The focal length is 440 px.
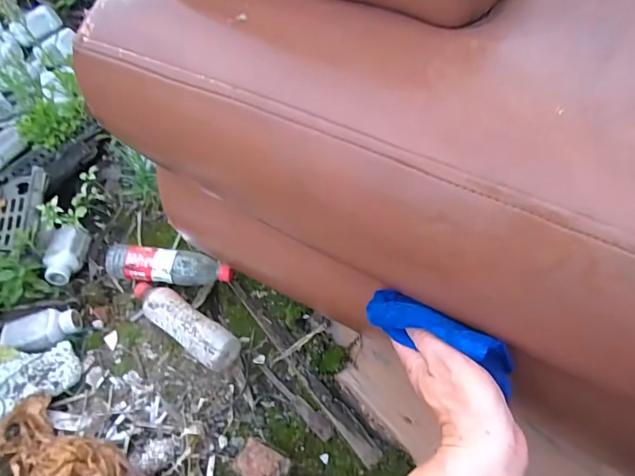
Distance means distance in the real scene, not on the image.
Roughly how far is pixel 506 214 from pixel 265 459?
1.786 feet

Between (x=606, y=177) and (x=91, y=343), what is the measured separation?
32.45 inches

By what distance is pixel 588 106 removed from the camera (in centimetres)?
28.1

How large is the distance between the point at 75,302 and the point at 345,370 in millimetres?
519

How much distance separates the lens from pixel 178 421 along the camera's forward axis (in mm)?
694

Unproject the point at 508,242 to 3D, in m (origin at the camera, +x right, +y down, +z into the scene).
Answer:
(0.125, 0.003, 0.289)

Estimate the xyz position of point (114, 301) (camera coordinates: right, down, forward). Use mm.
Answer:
(-386, 121, 838)

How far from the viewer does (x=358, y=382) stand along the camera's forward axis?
759mm

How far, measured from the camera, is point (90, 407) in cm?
70.2

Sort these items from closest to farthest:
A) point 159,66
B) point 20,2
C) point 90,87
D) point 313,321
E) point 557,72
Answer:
point 557,72 < point 159,66 < point 90,87 < point 313,321 < point 20,2

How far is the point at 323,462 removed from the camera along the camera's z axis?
69.2cm

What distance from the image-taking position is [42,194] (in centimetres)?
87.7

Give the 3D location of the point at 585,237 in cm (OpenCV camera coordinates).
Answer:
(16.2, 0.0, 26.6)

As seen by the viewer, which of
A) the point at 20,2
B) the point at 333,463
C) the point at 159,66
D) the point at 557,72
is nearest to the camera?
the point at 557,72

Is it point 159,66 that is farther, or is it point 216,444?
point 216,444

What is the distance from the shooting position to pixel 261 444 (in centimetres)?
66.0

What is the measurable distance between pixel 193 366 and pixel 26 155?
0.584 metres

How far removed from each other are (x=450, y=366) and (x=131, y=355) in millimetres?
635

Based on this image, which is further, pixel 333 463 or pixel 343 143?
pixel 333 463

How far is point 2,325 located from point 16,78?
1.622 feet

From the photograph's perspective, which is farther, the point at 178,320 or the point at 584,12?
the point at 178,320

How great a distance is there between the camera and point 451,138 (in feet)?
0.951

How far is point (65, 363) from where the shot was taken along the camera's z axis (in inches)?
29.23
